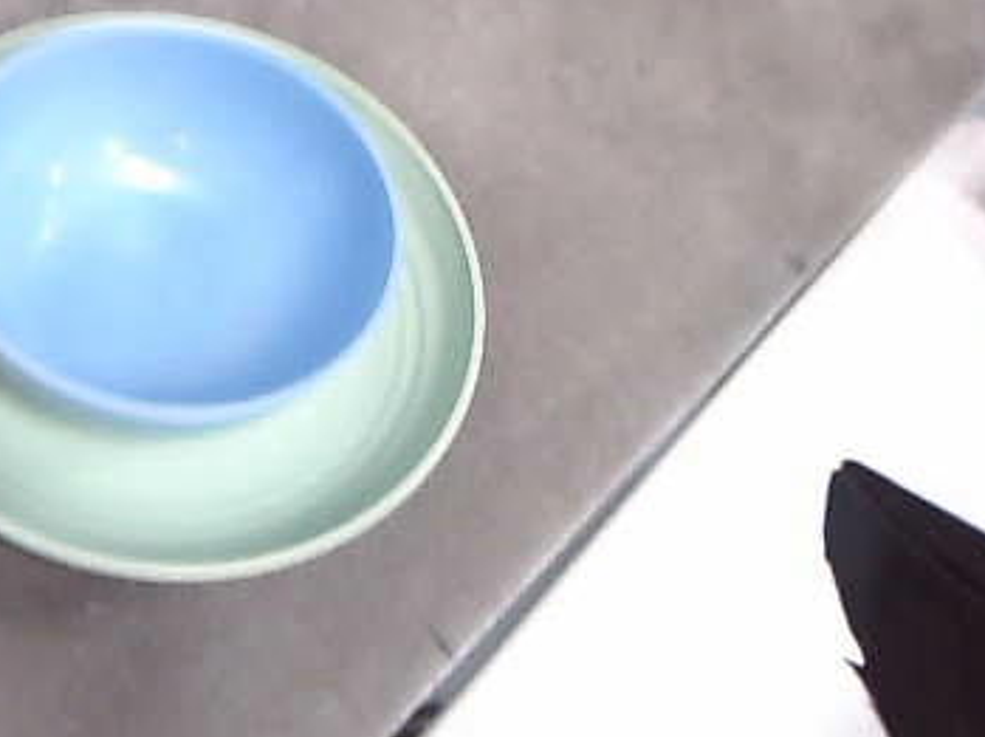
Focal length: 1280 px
[request] For the next grasp on the blue bowl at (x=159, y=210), shift left or shift right?
[reply] left
[request] I need the approach-axis distance from the fingertips to the green plate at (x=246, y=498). (Unit: centimeters) Leave out the unit.
[reply] 22.0
[request] Along the direction of approach, how far does the blue bowl lie ahead of the tips? (Unit: centimeters) Leave out the unit.
[reply] 29.8
[request] How far apart sideways are the gripper tips and the green plate, and in what direction? (Unit: centimeters) Leave out the unit. Positive means right.
[reply] -3.5
